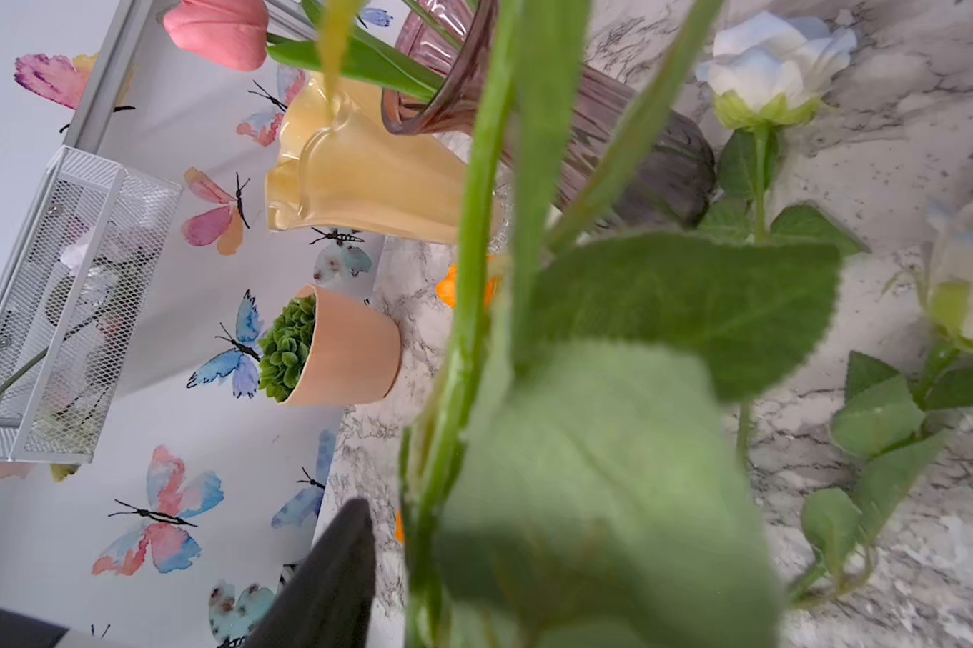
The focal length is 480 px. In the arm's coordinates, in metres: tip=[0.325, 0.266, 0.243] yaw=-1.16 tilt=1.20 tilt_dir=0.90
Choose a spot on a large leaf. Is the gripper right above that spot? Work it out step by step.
Large leaf: pixel (599, 536)
Where the gripper would land: (474, 529)
Error right in the image ≈ 0.031 m
Error up in the image ≈ -0.001 m
Image right, in the arm's axes = (cos(yaw), sin(yaw)) = (cos(-1.16), sin(-1.16)) = (0.399, -0.917)
Image up, in the arm's axes = (-sin(yaw), cos(yaw)) = (0.917, 0.399)
Move = error right · image right + error up · image up = 0.031 · (0.399, -0.917) + (-0.001) · (0.917, 0.399) = (0.011, -0.029) m
Target = tip + move = (0.325, 0.266) + (0.011, -0.029) = (0.336, 0.237) m
Distance to move = √(0.011² + (-0.029)²) = 0.031 m
Lined up (within 0.02 m)? 0.031 ≥ 0.02, so no
